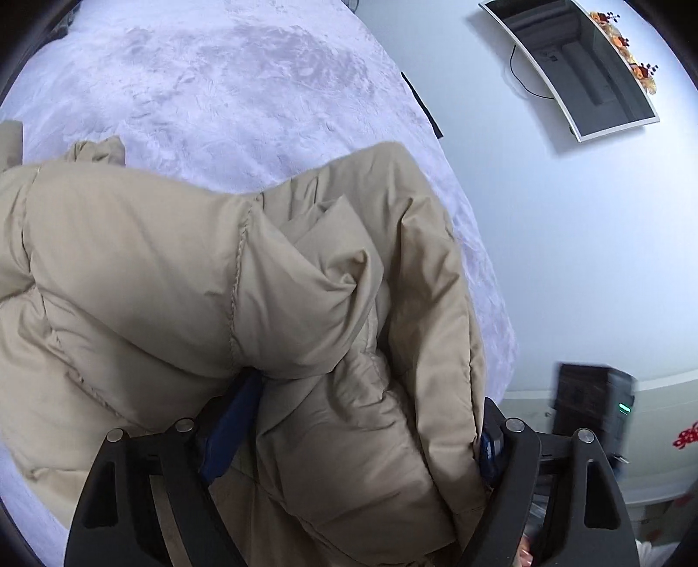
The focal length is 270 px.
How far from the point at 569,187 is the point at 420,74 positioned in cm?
90.6

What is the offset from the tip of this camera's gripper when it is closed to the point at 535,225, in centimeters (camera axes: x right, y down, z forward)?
(82.9, -36.9, 84.8)

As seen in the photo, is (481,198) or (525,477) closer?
(525,477)

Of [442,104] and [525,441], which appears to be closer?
[525,441]

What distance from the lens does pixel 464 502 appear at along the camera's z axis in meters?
0.063

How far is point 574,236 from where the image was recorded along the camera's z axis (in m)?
0.885

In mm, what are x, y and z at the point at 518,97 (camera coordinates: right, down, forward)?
(739, -900, 770)

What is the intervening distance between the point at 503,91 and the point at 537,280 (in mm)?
906

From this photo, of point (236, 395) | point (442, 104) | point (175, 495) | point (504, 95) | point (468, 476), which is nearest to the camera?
point (175, 495)

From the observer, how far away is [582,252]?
2.785ft

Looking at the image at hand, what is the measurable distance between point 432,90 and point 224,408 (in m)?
1.482

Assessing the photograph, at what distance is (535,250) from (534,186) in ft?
0.956

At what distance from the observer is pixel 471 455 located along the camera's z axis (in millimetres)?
70

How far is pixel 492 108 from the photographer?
2.861 feet

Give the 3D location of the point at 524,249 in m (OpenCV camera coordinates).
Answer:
(0.793, -0.231, 1.047)

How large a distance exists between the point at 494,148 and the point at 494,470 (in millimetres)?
1304

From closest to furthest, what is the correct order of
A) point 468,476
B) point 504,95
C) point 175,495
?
point 175,495 < point 468,476 < point 504,95

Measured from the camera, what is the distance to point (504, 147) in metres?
0.928

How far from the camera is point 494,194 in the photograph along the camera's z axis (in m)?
1.043

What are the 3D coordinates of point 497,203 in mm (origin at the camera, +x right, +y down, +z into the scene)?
(666, -441, 1051)

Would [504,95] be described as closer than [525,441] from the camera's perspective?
No

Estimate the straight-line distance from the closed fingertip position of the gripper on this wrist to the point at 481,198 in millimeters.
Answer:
1245

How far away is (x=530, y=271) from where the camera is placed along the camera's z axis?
1.059 metres

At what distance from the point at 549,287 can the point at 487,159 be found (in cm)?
65.3

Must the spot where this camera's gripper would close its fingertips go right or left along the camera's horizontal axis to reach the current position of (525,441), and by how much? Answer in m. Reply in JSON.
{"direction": "right", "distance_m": 0.053}

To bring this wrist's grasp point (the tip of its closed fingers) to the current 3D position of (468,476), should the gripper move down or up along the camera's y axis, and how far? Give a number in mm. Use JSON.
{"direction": "down", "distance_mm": 21}

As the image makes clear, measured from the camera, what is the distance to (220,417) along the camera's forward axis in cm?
7.5
